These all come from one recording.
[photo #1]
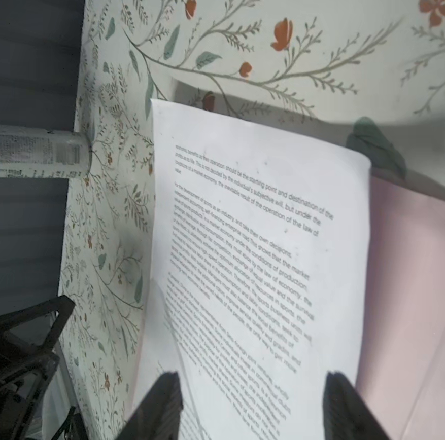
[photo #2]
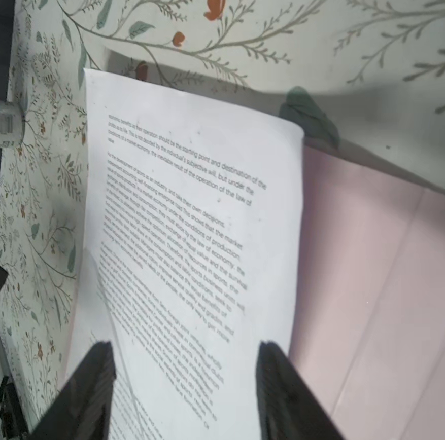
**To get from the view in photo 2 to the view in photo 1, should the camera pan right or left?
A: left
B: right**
A

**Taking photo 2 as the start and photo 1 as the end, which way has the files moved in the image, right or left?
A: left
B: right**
B

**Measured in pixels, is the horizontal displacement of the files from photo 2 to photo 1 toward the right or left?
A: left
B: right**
B

